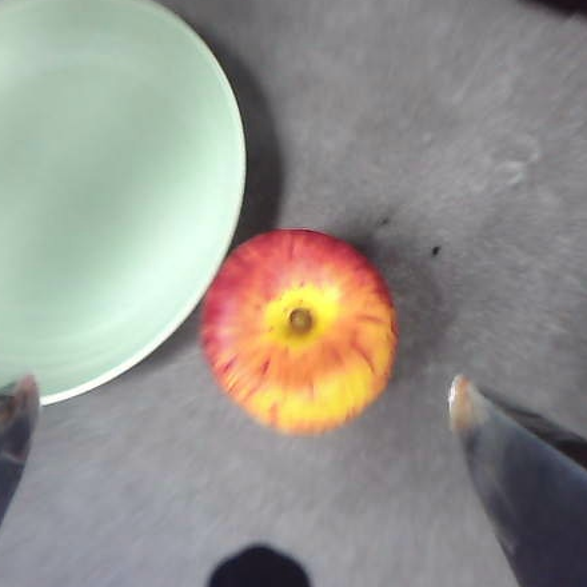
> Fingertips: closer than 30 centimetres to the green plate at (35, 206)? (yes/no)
Yes.
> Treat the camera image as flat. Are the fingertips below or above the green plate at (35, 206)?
Below.
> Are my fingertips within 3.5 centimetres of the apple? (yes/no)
No.
